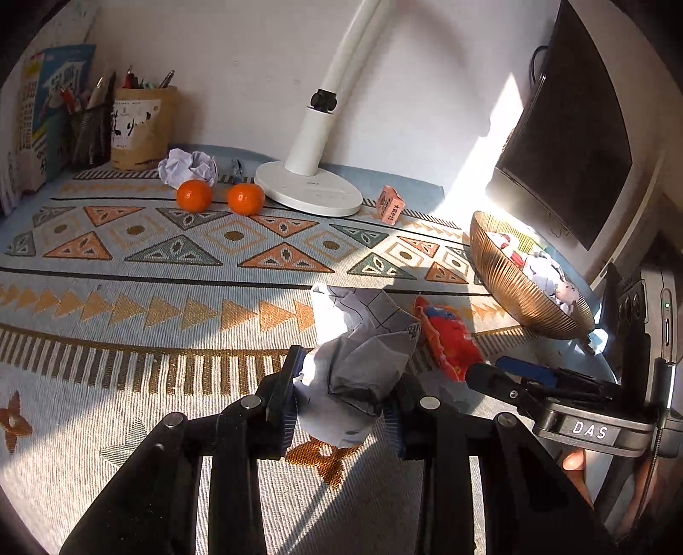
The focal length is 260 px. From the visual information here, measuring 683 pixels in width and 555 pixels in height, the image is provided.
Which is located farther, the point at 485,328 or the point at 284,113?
the point at 284,113

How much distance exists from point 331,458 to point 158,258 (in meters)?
0.19

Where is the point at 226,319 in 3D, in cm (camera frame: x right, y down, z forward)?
(-7.5, 2.3, 16.2)

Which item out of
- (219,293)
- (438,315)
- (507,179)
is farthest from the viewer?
(507,179)

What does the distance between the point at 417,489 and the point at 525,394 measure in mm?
83

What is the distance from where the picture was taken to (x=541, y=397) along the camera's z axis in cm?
10.3

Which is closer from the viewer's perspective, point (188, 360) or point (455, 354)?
point (188, 360)

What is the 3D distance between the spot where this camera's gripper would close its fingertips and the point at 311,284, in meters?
0.10

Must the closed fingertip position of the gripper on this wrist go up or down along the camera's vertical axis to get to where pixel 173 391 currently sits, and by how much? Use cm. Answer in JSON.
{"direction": "down", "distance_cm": 2.3}

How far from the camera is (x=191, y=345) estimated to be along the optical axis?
0.14 meters

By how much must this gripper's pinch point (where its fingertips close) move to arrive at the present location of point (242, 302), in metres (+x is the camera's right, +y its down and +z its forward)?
(-0.068, -0.023, 0.048)

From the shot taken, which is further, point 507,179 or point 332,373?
point 507,179

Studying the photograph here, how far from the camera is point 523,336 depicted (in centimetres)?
28.3

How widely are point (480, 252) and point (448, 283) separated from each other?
6.0 cm

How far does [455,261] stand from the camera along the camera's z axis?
0.37 m

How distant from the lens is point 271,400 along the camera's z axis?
7.8 cm

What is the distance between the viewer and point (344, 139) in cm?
41.5

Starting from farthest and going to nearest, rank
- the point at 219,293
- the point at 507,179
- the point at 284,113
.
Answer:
the point at 507,179, the point at 284,113, the point at 219,293

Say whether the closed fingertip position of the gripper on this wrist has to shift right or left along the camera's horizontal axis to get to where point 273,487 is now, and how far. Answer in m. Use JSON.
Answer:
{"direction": "left", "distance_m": 0.031}

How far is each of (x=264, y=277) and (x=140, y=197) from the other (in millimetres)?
190

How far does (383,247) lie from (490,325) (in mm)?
162

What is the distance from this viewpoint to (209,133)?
0.34 m

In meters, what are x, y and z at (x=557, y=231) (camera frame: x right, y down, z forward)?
(0.917, -0.225, 0.795)

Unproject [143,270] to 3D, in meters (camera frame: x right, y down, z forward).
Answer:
(-0.150, -0.011, 0.162)

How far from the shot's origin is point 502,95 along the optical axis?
38.5 centimetres

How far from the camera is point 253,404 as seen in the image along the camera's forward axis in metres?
0.07

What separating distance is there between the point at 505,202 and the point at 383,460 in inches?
29.54
